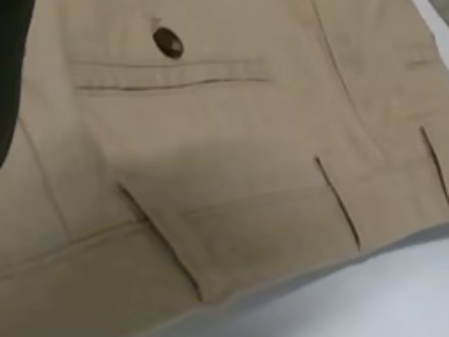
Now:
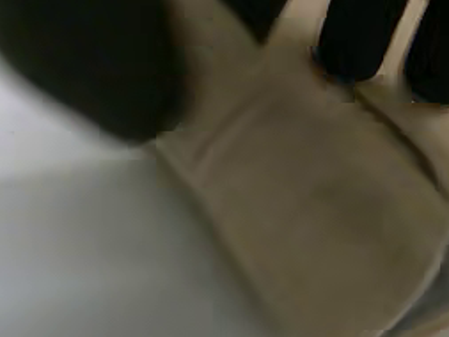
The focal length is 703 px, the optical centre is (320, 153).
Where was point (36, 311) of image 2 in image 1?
out of view
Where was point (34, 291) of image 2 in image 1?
out of view
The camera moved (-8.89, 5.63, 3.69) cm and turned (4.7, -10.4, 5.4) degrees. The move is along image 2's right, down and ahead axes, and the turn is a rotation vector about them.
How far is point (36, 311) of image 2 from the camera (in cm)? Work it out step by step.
Match in image 1: out of view, so can't triangulate
Estimated depth ~ 11.7 cm
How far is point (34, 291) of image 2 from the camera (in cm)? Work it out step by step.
Match in image 1: out of view, so can't triangulate
Estimated depth ~ 11.9 cm
